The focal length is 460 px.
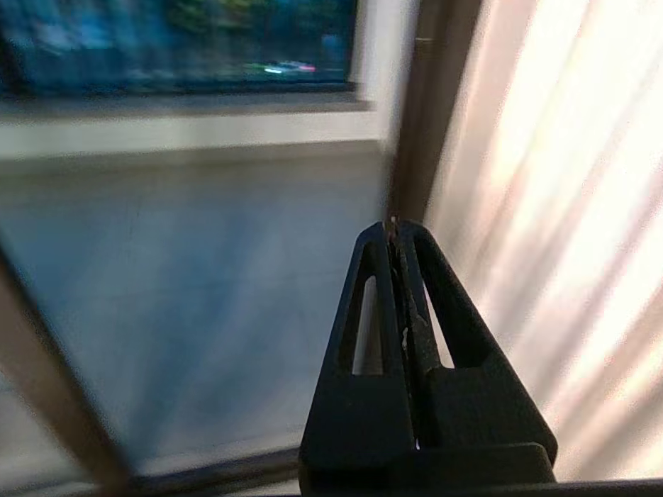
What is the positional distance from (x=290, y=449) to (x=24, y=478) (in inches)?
26.15

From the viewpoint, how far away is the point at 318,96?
2.237 m

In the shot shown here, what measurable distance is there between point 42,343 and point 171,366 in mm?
717

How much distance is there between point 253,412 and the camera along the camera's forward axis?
4.327 feet

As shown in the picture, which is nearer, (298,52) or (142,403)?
(142,403)

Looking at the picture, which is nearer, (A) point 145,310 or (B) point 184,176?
(A) point 145,310

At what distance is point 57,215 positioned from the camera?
186.2 centimetres

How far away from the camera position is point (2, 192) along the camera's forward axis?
6.350 ft

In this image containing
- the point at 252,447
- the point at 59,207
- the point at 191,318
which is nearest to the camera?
the point at 252,447

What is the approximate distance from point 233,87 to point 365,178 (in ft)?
2.471

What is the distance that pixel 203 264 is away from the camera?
1726mm

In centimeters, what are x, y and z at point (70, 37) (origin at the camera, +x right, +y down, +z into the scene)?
(-104.1, -84.3, 186.1)

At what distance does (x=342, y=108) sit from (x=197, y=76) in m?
0.685

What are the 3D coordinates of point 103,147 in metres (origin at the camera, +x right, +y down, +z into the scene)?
(-1.018, -0.452, 2.090)

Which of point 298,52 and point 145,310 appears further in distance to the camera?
point 298,52

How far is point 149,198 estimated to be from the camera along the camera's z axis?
1.978 m

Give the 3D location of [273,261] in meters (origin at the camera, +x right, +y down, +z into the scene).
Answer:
(-0.218, 0.049, 1.757)

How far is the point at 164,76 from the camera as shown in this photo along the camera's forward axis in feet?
6.763

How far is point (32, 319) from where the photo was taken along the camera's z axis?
699mm

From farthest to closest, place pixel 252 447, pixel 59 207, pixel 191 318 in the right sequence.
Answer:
pixel 59 207 > pixel 191 318 > pixel 252 447

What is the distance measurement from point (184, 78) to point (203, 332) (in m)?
1.219

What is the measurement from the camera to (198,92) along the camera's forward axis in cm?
212.4

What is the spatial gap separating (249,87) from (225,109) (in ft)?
0.575
